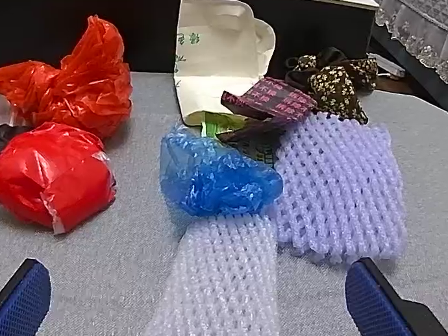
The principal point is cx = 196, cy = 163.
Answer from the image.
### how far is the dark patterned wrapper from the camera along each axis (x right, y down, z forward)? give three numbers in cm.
[5.2, -3.8, 30.8]

